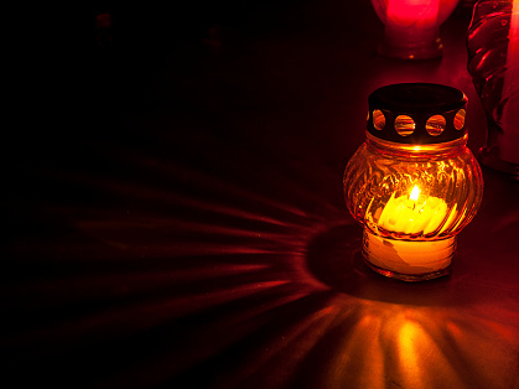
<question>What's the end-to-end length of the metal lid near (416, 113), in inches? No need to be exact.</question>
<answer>2</answer>
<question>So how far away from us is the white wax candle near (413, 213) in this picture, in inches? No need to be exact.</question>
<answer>26</answer>
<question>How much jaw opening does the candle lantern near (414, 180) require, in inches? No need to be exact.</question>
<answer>3</answer>
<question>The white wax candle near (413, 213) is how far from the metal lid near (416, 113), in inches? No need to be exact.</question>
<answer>3</answer>
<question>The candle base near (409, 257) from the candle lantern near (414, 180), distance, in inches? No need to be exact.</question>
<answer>2</answer>
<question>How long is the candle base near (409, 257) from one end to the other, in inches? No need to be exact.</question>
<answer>2</answer>
